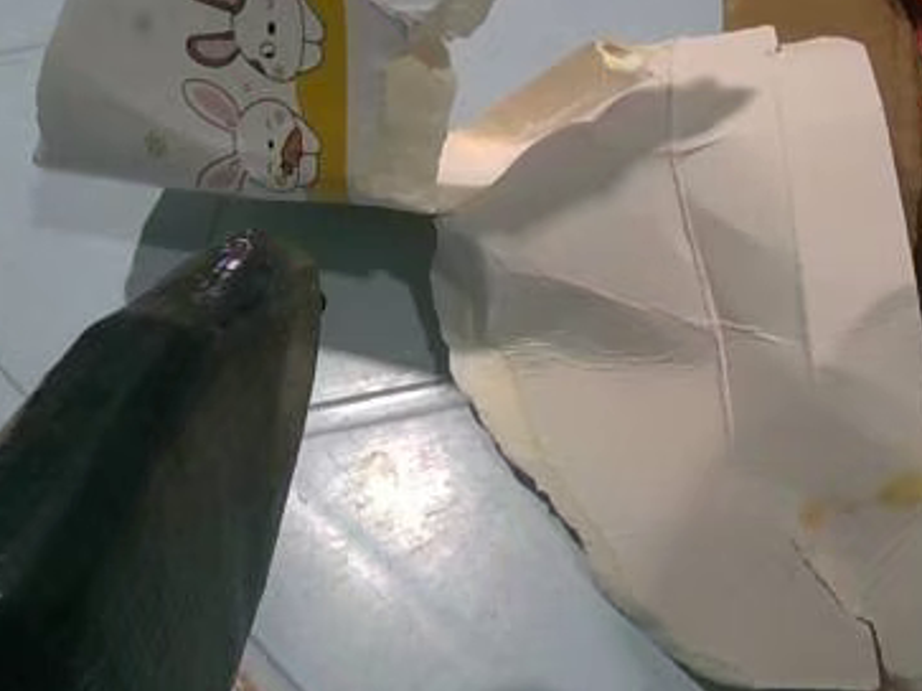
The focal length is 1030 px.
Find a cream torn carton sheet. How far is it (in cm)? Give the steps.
Position in the image: (720, 306)
Opposite edges: (638, 44), (739, 686)
Apparent span = sqrt((739 - 638)^2 + (686 - 44)^2) = 650 px
Real span ≈ 9.0 cm
Depth = focal length * real span / apparent span = 1030 * 9.0 / 650 = 14.3 cm
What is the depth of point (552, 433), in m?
0.15
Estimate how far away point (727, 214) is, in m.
0.14
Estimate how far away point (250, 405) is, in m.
0.08
